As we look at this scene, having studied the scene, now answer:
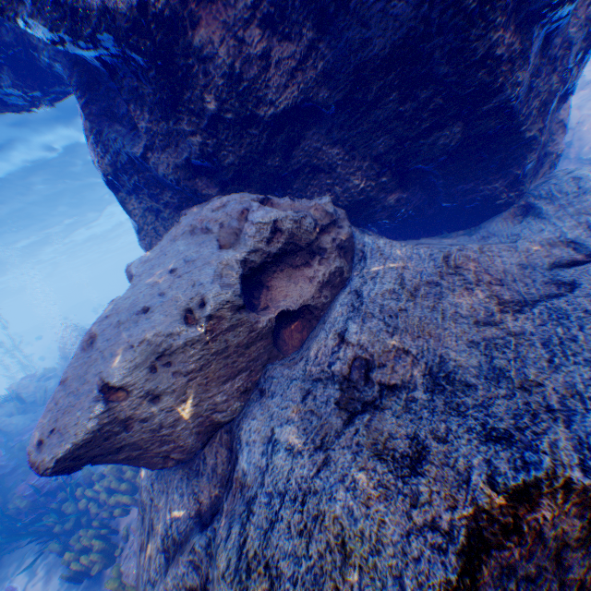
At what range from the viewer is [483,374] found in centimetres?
220

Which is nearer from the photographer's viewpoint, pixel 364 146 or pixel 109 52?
pixel 109 52

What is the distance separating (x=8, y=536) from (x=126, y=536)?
273 centimetres

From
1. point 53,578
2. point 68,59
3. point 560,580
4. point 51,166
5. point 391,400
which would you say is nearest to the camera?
point 560,580

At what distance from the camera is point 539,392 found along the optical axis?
1.90 m

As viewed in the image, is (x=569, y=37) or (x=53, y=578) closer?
(x=569, y=37)

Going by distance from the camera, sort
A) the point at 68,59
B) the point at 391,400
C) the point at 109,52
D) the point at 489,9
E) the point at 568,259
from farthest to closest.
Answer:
the point at 68,59 → the point at 568,259 → the point at 109,52 → the point at 489,9 → the point at 391,400

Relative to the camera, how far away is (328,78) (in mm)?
3197

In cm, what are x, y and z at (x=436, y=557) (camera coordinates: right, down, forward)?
(68, 126, 143)

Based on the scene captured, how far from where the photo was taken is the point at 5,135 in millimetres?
12242

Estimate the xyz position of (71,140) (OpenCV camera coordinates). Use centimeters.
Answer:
(-1125, -777, 1484)

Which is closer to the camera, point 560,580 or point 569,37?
point 560,580

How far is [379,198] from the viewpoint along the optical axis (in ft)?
14.5

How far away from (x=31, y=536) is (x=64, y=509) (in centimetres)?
61

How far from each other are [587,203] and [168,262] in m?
5.10

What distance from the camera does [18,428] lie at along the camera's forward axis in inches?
430

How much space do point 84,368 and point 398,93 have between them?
4.39m

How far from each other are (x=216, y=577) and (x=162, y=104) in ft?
14.1

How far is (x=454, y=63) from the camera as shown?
2.84m

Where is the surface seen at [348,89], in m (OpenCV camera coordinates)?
(0.59, -2.27, 3.26)

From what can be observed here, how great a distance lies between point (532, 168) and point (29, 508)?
11865 millimetres

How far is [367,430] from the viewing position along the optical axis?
2109mm

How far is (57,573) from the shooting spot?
19.7ft
